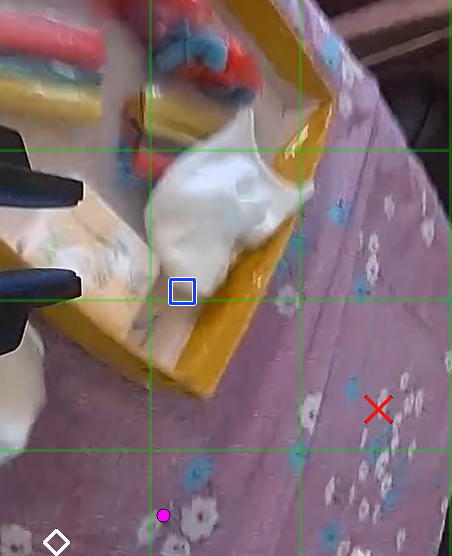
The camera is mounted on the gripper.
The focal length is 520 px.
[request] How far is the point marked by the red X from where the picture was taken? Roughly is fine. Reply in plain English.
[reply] Around 46 centimeters.
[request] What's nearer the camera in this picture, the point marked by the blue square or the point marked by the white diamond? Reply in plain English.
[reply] The point marked by the white diamond is closer to the camera.
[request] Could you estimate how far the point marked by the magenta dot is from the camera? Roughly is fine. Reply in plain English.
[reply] Roughly 27 centimeters.
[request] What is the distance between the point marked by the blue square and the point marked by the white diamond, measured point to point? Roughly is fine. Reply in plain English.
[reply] They're about 15 centimeters apart.
